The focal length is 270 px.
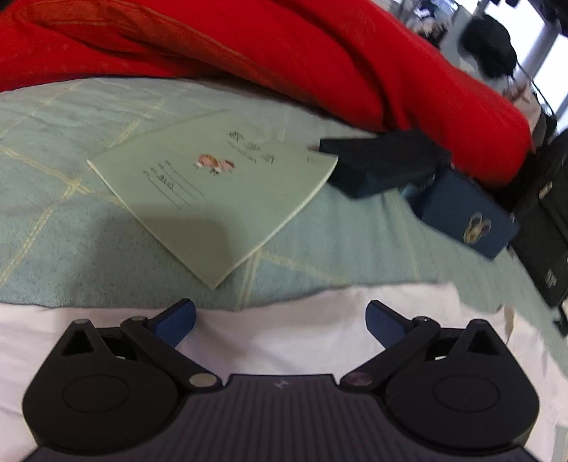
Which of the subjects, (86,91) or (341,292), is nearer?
(341,292)

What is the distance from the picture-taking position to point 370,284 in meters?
0.204

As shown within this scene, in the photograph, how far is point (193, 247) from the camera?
0.555 ft

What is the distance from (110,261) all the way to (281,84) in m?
0.318

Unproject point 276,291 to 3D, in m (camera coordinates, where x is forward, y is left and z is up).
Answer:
(0.173, 0.003, -0.034)

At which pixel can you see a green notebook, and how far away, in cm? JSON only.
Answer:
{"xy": [213, 192], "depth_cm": 20.8}

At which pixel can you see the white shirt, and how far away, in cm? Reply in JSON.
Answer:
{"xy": [277, 341], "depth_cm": 14.6}

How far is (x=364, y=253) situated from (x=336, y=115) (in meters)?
0.263

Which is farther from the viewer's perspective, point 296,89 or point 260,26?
point 296,89

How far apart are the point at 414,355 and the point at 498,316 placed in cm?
29.4

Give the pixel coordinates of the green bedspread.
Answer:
(53, 199)

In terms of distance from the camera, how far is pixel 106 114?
22.4 centimetres

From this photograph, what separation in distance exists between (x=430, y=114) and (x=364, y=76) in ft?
0.412

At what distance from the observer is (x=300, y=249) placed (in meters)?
0.204

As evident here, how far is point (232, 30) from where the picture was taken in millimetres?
263

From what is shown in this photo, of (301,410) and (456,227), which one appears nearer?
(301,410)

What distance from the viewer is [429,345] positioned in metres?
0.076

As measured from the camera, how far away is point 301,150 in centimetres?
28.7

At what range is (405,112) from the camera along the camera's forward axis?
0.356 metres

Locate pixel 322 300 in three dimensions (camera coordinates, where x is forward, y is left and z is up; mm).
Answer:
(173, -28, -41)
